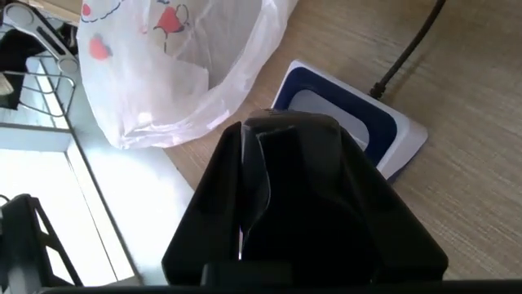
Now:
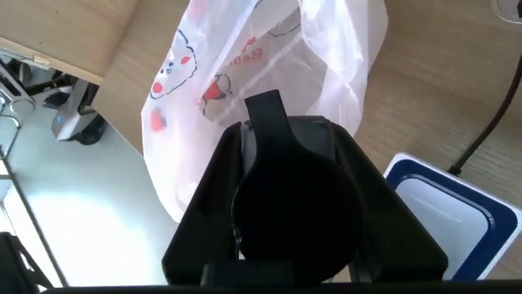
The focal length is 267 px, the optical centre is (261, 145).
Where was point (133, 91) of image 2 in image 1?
hidden
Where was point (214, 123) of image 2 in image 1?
[172, 58]
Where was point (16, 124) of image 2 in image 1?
[72, 84]
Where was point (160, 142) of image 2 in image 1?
[105, 71]
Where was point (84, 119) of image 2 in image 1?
hidden
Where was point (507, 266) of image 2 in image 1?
[422, 197]
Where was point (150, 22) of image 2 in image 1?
out of view
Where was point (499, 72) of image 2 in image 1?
out of view
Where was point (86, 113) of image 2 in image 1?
hidden
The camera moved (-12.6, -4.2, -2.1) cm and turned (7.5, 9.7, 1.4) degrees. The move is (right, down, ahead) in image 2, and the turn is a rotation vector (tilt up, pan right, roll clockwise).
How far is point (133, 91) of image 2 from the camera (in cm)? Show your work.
In image 1: hidden, so can't triangulate
Estimated depth ~ 50.4 cm
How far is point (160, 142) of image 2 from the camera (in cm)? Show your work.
In image 1: (105, 71)
Lens distortion: small
With the camera's turn undone = (105, 71) rotated by (-7.5, -9.7, -1.4) degrees = (41, 106)
Shift in x = 41 - 160 = -119 px
Pixels from centre = 41 - 261 = -220 px
Depth = (focal length * move right - pixels from centre * move ahead) / shift = (267 * (-12.6) - (-220) * (-2.1)) / (-119) = (-3364.2 - 462) / (-119) = -3826.2 / (-119) = 32.2 cm
